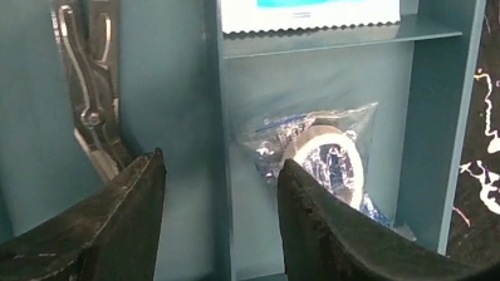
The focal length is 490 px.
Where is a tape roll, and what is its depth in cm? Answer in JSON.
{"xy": [322, 149], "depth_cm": 16.5}
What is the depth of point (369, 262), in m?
0.071
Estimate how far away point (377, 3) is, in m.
0.158
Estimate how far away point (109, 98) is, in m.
0.157
